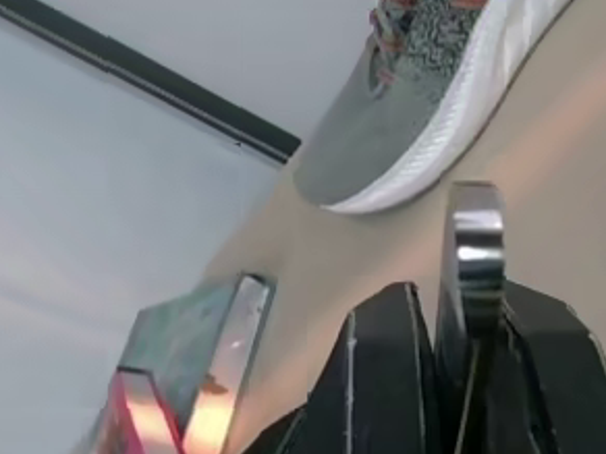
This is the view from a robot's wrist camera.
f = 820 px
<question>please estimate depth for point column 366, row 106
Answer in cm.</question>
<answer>Roughly 48.0 centimetres</answer>
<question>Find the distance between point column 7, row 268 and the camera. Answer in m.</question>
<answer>Roughly 0.972 metres</answer>
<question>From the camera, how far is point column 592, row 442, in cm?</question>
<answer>Roughly 6.4 centimetres</answer>
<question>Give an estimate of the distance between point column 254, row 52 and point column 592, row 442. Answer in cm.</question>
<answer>Roughly 78.9 centimetres</answer>
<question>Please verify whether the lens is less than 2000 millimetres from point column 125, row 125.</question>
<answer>Yes</answer>
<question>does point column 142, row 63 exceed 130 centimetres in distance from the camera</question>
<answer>No</answer>
